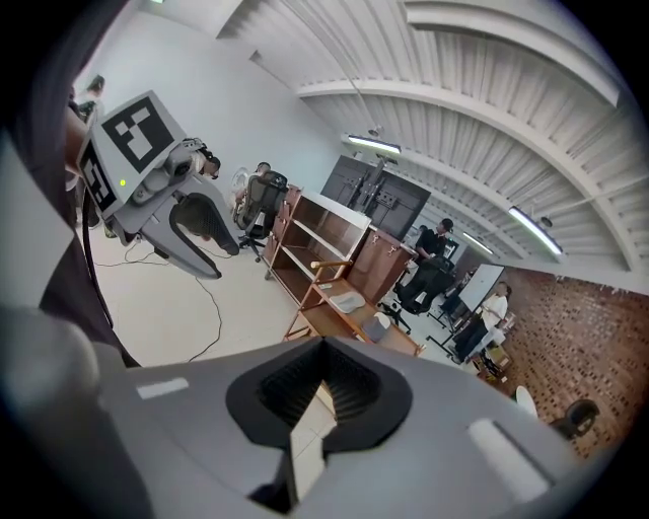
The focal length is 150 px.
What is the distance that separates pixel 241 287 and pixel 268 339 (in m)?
0.606

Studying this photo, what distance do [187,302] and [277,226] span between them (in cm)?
108.6

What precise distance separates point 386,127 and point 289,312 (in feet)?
10.985

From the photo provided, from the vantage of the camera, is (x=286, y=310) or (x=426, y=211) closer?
(x=286, y=310)

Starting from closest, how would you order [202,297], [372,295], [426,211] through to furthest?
1. [372,295]
2. [202,297]
3. [426,211]

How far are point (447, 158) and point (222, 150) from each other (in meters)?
3.870

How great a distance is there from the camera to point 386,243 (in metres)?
0.877

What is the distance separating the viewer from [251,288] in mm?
1458

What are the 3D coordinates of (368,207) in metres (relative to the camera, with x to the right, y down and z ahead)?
(0.452, -0.540, 1.512)

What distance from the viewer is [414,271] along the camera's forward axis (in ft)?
6.084

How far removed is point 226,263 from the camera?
158.0 centimetres

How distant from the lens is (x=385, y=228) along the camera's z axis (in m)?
1.517

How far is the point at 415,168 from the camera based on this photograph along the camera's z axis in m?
3.019

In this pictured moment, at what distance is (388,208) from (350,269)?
2.916 feet

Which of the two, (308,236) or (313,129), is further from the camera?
(313,129)

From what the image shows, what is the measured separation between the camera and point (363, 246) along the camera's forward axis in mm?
973

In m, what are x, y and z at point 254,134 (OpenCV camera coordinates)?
(-1.261, -2.227, 2.138)

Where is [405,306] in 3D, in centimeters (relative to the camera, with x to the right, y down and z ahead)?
(104.7, 61.9, 182.6)

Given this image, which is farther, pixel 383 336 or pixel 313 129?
pixel 313 129

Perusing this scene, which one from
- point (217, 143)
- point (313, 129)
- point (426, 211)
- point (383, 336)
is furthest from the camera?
point (426, 211)

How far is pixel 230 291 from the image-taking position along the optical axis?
1.299 meters

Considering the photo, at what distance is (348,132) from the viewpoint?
2986 millimetres

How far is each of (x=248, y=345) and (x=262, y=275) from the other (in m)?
0.869
